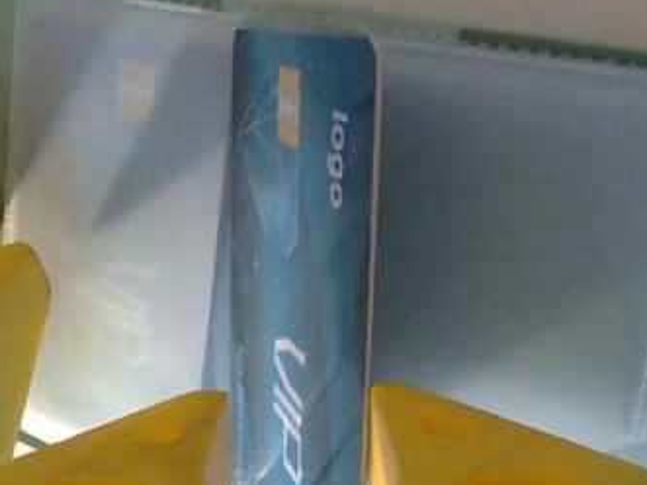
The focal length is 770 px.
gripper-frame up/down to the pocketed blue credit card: 0.033m up
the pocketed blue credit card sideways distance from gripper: 0.001m to the right
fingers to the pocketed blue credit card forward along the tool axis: 0.028m
